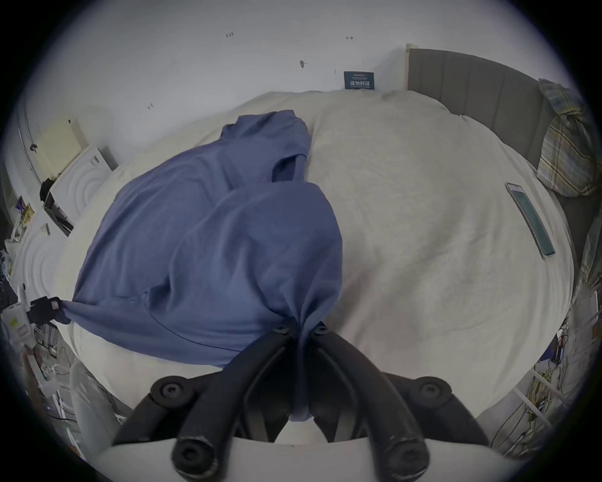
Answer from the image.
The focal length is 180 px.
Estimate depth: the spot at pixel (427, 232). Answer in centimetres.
15.7 cm
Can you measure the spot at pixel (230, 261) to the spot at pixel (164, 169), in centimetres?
38.1 cm
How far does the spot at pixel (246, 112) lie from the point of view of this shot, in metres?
0.539 m
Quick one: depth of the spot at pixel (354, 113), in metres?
0.362 m
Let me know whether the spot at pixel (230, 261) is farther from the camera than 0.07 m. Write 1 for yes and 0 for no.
1
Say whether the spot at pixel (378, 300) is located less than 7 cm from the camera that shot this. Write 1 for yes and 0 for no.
0
